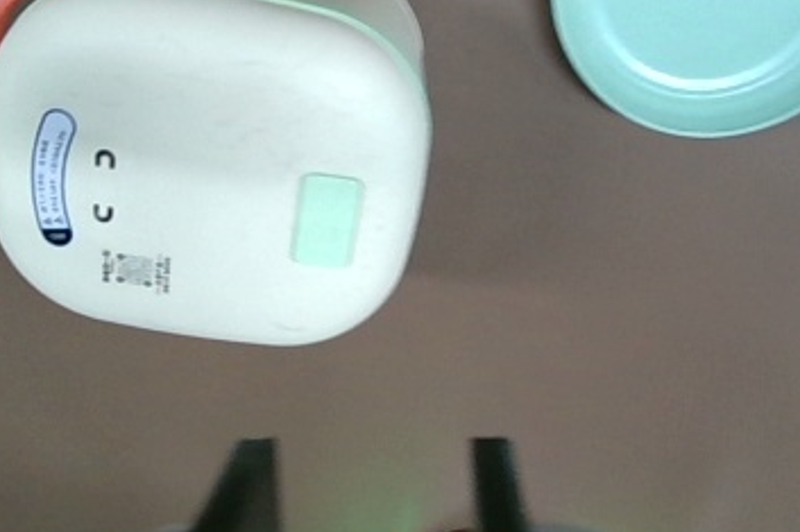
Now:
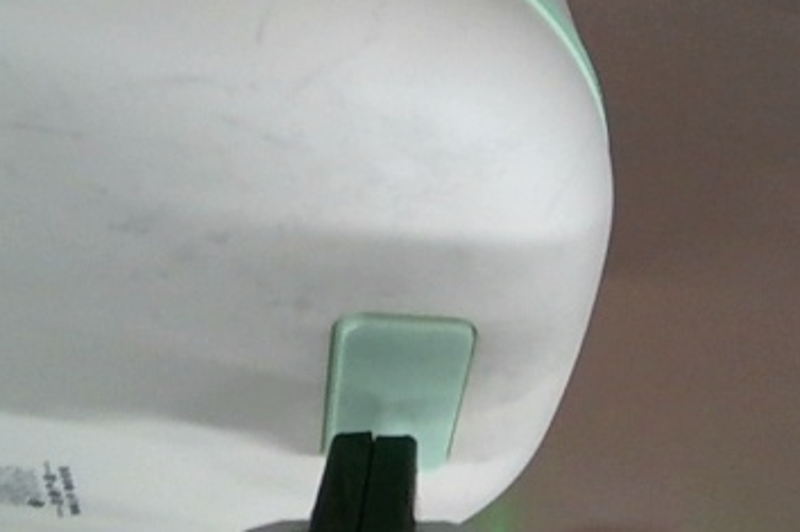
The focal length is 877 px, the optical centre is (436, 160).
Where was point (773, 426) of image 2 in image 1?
[600, 411]
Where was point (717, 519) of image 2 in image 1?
[568, 497]
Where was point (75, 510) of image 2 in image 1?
[166, 289]
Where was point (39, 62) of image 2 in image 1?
[199, 53]
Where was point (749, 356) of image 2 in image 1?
[576, 349]
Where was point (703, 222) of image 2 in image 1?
[535, 243]
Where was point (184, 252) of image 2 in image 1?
[243, 137]
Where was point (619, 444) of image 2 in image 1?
[491, 423]
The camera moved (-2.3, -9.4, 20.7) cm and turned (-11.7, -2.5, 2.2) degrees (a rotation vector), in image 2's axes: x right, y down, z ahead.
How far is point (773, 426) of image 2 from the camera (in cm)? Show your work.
Match in image 1: (600, 411)
Lens distortion: small
Corrected for the turn = (600, 411) rotated by (11.7, 2.5, -2.2) degrees = (639, 220)
Parallax in y = 220 - 426 = -206 px
Pixels from centre = 220 - 160 = 60 px
Depth = (focal length * move down - pixels from centre * move ahead) / parallax = (877 * (-9.4) - 60 * 20.7) / (-206) = (-8243.8 - 1242) / (-206) = -9485.8 / (-206) = 46.0 cm
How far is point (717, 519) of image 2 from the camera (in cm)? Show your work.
Match in image 1: (568, 497)
Lens distortion: small
Corrected for the turn = (568, 497) rotated by (11.7, 2.5, -2.2) degrees = (608, 300)
Parallax in y = 300 - 519 = -219 px
Pixels from centre = 300 - 160 = 140 px
Depth = (focal length * move down - pixels from centre * move ahead) / parallax = (877 * (-9.4) - 140 * 20.7) / (-219) = (-8243.8 - 2898) / (-219) = -11141.8 / (-219) = 50.9 cm
